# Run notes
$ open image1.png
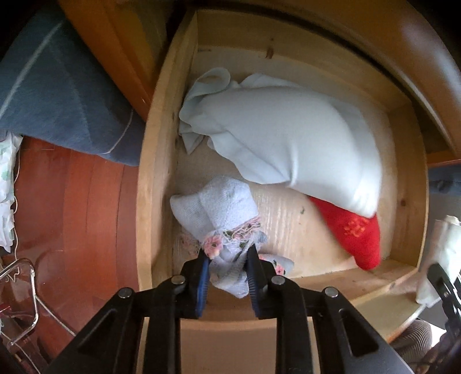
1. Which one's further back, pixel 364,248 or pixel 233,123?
pixel 364,248
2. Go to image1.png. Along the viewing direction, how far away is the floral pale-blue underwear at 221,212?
96 mm
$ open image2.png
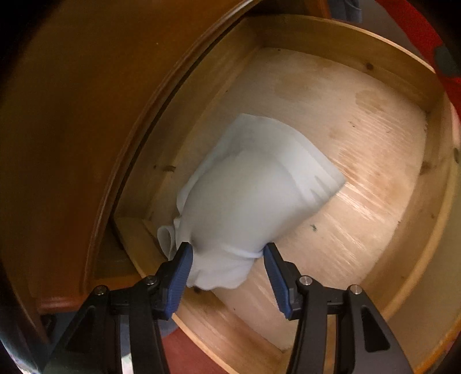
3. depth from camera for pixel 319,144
155 mm
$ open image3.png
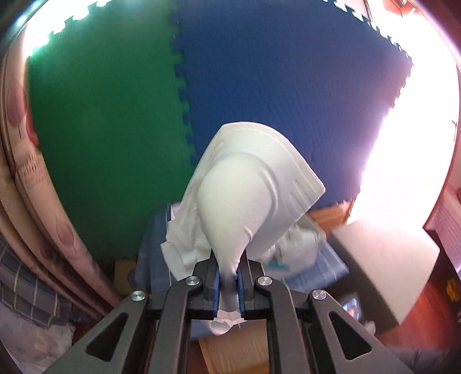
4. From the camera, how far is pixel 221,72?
396 mm
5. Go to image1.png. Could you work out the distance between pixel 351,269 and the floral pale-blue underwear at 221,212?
201 mm
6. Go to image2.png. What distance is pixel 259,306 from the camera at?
161 mm
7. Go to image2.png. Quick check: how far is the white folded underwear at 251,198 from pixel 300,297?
63 mm
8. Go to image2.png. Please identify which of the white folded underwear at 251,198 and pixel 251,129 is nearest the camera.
the white folded underwear at 251,198
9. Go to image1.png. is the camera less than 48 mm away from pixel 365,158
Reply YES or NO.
NO
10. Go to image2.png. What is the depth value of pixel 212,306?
167 mm
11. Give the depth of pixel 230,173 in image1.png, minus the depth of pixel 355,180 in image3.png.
-647 mm
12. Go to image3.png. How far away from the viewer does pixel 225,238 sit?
93 mm
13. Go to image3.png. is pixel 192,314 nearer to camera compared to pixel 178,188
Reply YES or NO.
YES
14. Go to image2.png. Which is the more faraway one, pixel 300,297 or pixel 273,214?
pixel 273,214
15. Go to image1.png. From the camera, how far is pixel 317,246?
170 mm
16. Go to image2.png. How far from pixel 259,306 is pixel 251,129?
174 mm
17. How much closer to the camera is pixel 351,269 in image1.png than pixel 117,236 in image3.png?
459 mm
